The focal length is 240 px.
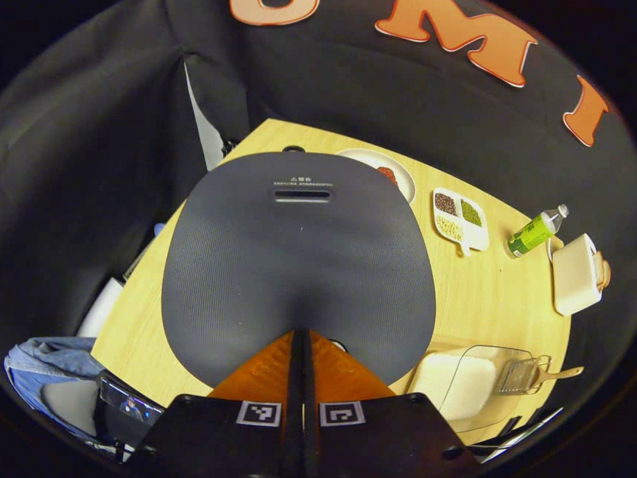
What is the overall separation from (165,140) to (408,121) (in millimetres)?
821

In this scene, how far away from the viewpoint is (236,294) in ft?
0.52

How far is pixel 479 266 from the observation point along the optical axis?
42.7cm

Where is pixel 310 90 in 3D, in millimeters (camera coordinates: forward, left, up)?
(534, 11, 470)

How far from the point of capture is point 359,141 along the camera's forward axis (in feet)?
1.98

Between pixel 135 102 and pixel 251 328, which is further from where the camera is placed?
pixel 135 102

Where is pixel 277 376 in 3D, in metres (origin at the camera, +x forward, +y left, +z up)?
(0.090, 0.017, -0.072)

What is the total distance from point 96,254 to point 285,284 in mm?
825

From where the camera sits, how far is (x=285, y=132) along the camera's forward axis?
0.58 meters

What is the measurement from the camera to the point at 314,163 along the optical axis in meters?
0.22

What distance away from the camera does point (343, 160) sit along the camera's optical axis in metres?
0.22

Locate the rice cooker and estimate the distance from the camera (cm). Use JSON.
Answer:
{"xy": [297, 260], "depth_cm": 17.7}

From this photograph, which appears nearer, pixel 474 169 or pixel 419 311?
pixel 419 311

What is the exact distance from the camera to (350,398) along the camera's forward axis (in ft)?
0.24

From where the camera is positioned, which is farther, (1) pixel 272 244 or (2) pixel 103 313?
(2) pixel 103 313

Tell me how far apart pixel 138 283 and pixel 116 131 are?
525mm

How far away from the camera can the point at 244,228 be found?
18.0 cm

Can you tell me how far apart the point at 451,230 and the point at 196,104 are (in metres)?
1.02
